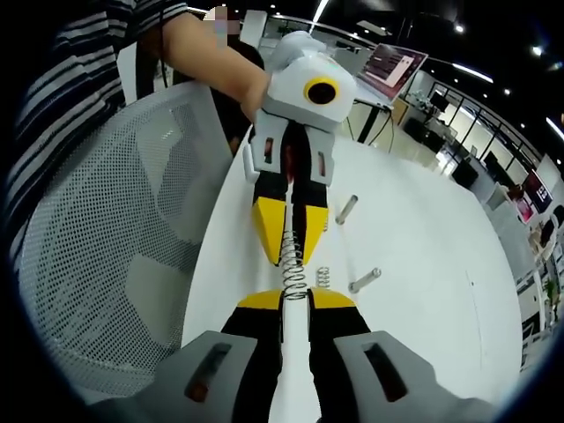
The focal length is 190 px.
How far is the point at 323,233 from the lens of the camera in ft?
0.93

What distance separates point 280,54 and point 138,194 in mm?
206

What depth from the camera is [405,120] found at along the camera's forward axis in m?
3.50

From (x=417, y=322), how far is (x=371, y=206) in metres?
0.24

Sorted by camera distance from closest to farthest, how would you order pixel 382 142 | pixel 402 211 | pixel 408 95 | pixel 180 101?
1. pixel 180 101
2. pixel 402 211
3. pixel 382 142
4. pixel 408 95

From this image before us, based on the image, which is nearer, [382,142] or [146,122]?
[146,122]

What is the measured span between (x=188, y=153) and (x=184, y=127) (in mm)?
41

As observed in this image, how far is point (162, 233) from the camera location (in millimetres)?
195

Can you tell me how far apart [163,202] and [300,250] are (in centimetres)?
18.3

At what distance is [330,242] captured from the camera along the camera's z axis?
0.27 metres

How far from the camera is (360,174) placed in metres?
0.43

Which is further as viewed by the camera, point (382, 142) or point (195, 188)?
point (382, 142)

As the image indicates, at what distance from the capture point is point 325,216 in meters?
0.15

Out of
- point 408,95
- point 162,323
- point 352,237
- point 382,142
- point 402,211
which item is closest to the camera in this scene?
point 162,323

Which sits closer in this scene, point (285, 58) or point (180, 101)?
point (285, 58)

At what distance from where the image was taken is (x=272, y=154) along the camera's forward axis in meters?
0.15

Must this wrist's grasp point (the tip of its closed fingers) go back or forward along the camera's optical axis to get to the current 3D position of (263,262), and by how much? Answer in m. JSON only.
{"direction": "forward", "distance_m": 0.104}

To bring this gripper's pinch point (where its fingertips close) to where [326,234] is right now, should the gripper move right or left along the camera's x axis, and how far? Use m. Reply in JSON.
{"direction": "right", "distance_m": 0.052}

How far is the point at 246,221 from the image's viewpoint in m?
0.27

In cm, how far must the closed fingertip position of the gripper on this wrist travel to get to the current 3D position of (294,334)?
9.5

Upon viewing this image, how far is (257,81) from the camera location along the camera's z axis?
18.1cm

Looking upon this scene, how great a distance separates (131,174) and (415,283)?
0.44 m

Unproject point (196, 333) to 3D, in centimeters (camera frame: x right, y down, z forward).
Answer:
(-10.1, 13.6, 14.9)

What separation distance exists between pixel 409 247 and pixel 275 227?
301 millimetres

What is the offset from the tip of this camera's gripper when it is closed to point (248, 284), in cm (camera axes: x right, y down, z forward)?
(-5.4, 2.9, 8.0)

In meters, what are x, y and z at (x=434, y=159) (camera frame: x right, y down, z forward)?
(3.297, -1.131, 3.234)

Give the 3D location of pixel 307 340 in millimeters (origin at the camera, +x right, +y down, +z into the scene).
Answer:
(19, 150, 173)
